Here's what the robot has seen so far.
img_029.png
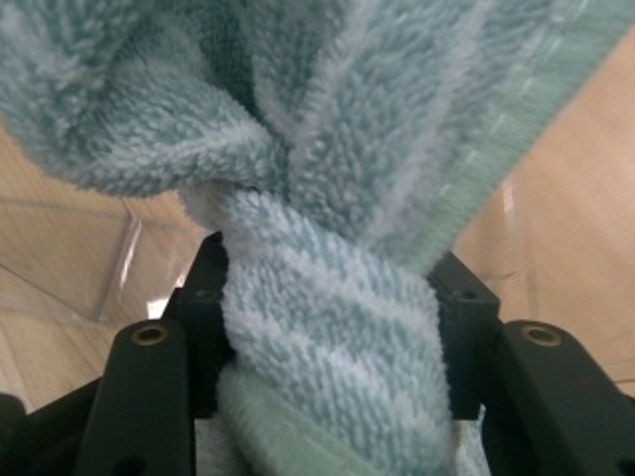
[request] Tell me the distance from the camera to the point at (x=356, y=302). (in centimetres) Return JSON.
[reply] {"value_cm": 6.7}
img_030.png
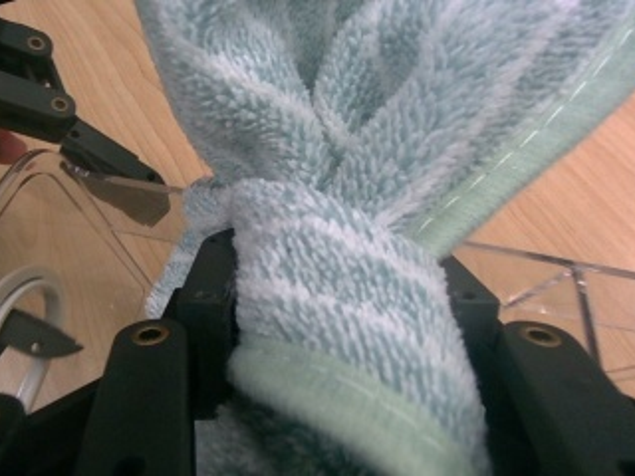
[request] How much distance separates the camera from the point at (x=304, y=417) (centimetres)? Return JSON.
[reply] {"value_cm": 6.4}
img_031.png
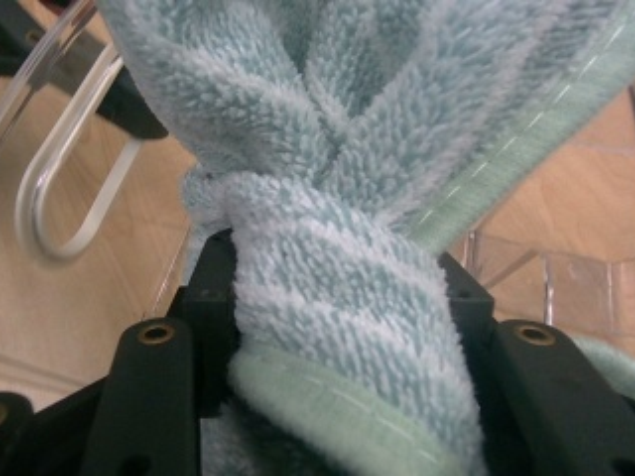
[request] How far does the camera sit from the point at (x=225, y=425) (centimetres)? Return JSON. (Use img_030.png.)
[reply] {"value_cm": 7.5}
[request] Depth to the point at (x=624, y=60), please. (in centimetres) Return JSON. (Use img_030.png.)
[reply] {"value_cm": 6.5}
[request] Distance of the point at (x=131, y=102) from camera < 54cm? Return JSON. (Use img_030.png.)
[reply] {"value": true}
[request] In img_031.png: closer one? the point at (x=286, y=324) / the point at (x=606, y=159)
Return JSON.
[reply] {"value": "point at (x=286, y=324)"}
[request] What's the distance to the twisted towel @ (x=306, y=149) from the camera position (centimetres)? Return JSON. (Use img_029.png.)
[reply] {"value_cm": 6.8}
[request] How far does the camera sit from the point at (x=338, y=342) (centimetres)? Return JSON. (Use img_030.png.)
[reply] {"value_cm": 6.6}
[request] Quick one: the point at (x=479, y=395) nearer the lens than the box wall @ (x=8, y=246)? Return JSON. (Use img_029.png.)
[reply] {"value": true}
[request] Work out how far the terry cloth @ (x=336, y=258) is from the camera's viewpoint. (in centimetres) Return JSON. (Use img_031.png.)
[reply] {"value_cm": 7.0}
